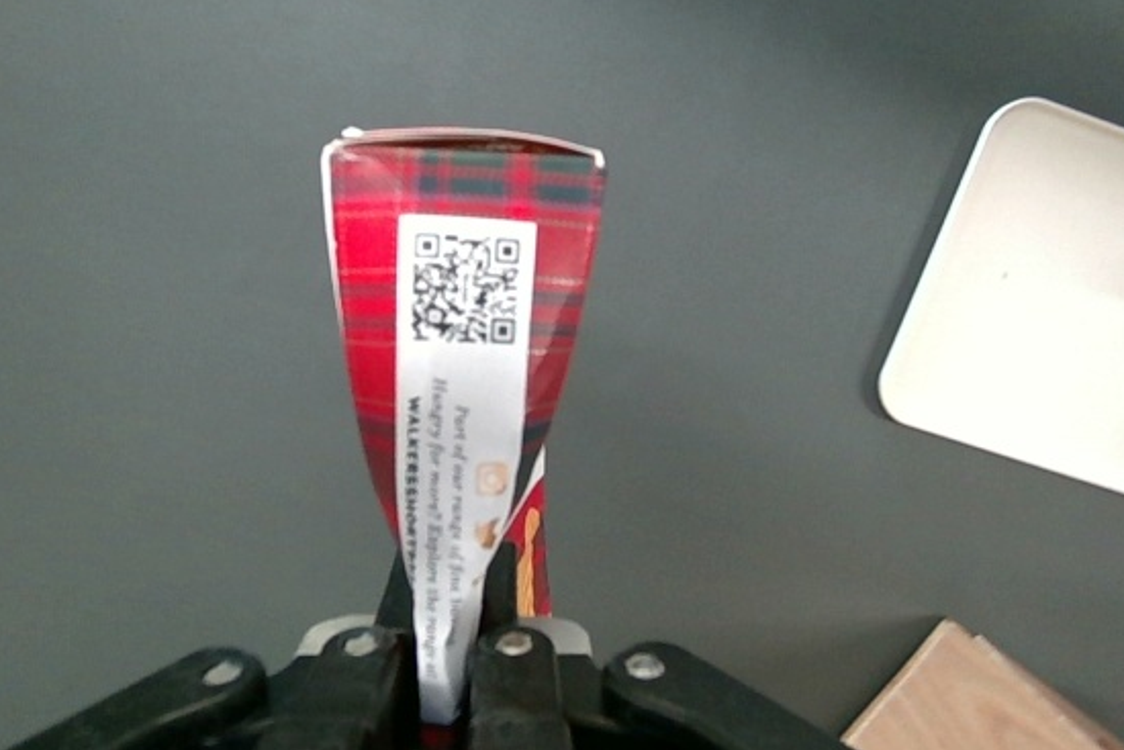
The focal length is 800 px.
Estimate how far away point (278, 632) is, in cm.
65.9
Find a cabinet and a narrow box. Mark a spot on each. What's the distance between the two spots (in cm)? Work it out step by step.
Cabinet: pixel (975, 726), depth ~ 60.3 cm
Narrow box: pixel (462, 350), depth ~ 11.8 cm
Gap across the image ~ 47.7 cm
Depth gap = 60.3 - 11.8 = 48.5 cm
Distance = sqrt(gap across the image**2 + depth gap**2) = sqrt(47.7**2 + 48.5**2) = 68.0 cm
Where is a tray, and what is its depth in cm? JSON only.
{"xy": [1045, 311], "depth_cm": 62.7}
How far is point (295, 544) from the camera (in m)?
0.64
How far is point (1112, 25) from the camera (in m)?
0.59
